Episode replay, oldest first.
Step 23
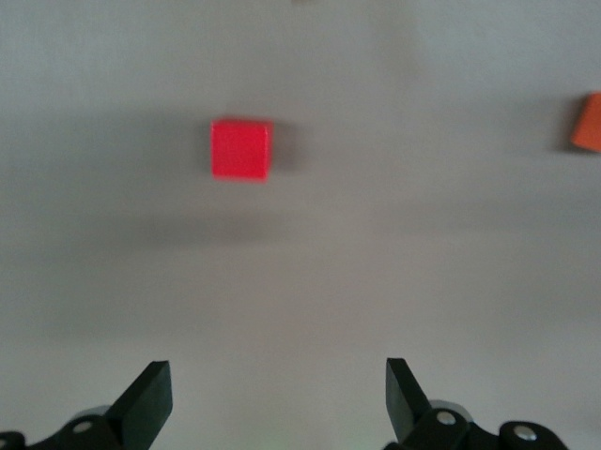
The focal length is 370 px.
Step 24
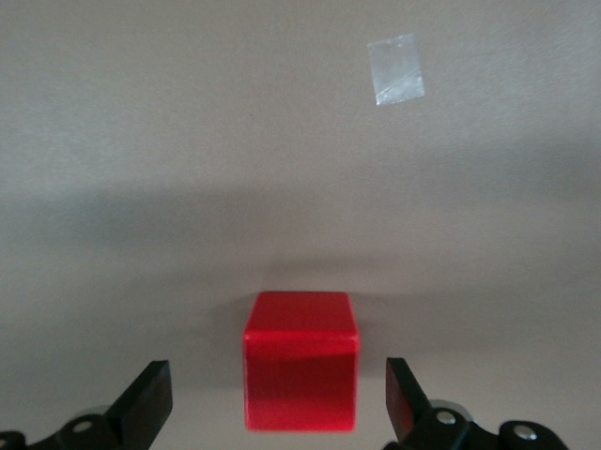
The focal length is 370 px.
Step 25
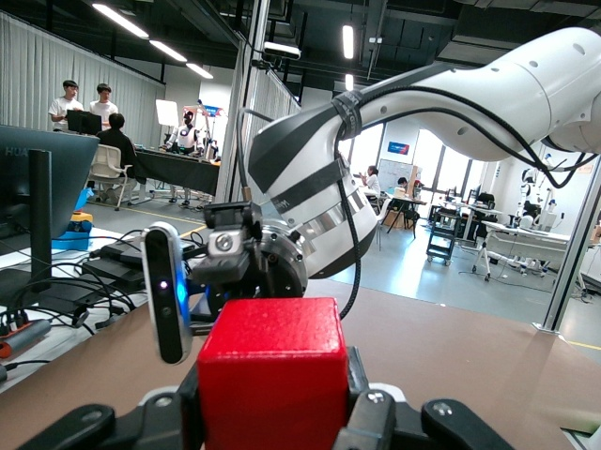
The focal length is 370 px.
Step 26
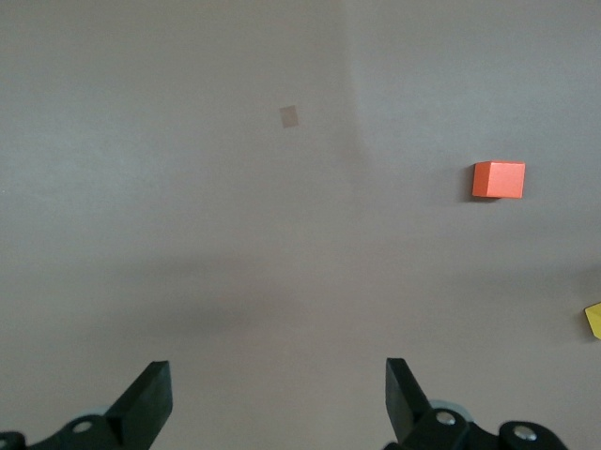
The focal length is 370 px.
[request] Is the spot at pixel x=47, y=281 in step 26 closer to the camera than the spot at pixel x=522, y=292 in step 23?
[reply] No.
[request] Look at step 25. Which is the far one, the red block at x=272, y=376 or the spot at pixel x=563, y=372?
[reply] The spot at pixel x=563, y=372.
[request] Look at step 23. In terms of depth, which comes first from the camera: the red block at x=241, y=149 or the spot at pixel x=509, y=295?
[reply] The red block at x=241, y=149.
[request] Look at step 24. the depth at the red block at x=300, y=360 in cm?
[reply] 15.4 centimeters.
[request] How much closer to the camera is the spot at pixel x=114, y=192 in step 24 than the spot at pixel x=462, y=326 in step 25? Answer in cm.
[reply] 91.8 centimeters.
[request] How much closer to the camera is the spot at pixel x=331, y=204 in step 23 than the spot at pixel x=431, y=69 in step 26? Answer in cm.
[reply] 13.8 centimeters.
